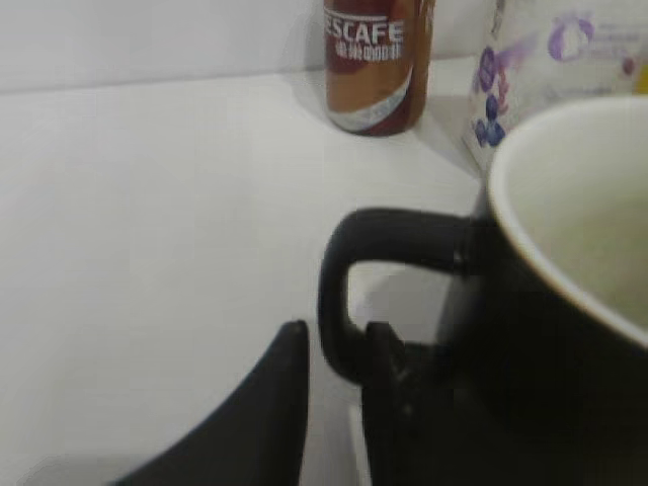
Which one is farther, camera-wise: the spot at (194, 300) or the spot at (554, 196)?
The spot at (194, 300)

So how far is the spot at (163, 239) from the spot at (363, 105)?
Roughly 12.3 cm

I'd like the distance from the camera to the spot at (363, 105).
Roughly 26.2 cm

Please compute the straight-line distance between the spot at (554, 196) and the spot at (66, 395).
Roughly 15.1 cm

Tell me if the spot at (66, 395) is farther away than the spot at (163, 239). (Y/N)
N

depth from camera for the spot at (441, 58)
Roughly 36.0 cm

What's the distance from my viewpoint to the spot at (179, 354)?
Roughly 16.6 cm

